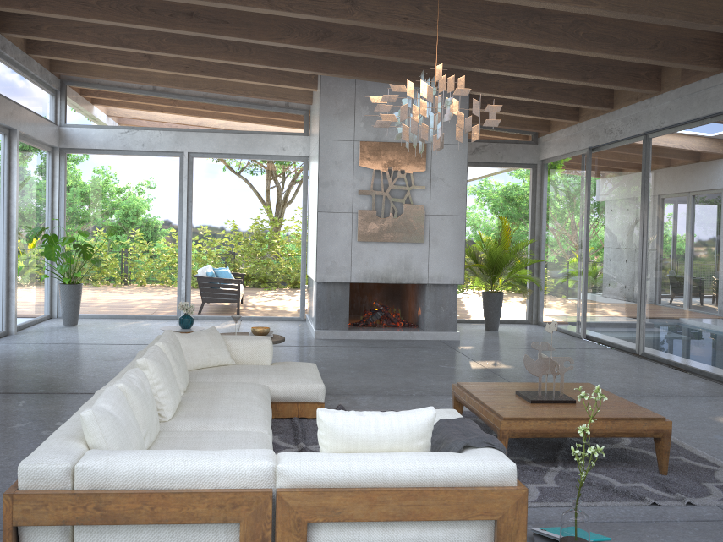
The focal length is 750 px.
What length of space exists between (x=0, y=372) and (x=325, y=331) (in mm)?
4249

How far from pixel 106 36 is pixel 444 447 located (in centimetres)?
767

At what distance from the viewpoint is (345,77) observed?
950cm

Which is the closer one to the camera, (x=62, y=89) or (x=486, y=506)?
(x=486, y=506)

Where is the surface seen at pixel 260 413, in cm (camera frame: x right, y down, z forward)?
(-62, 86, 454)

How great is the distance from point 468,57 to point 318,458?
6458 mm

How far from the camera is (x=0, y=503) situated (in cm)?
373

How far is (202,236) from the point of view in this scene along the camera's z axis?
12.0 m

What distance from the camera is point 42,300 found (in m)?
11.3

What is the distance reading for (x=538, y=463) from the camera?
4688 millimetres

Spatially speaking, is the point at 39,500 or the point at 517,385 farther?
the point at 517,385

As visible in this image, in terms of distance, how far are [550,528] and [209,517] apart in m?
1.67

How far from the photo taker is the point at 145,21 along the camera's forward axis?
7.93 meters

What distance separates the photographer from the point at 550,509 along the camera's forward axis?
3.93 m

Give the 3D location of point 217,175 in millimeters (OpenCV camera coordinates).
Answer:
(-2313, -1538, 11963)

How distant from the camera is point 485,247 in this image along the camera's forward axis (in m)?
11.6

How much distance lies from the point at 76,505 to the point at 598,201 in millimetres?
9249

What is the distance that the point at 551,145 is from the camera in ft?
39.5

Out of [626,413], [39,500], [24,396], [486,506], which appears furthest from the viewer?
[24,396]

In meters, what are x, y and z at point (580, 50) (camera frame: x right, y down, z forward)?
(2.14, -2.16, 7.36)

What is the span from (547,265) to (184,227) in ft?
19.3

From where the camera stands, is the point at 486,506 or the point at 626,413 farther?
the point at 626,413

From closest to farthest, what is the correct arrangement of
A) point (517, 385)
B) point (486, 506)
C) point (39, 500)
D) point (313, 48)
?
point (39, 500) < point (486, 506) < point (517, 385) < point (313, 48)
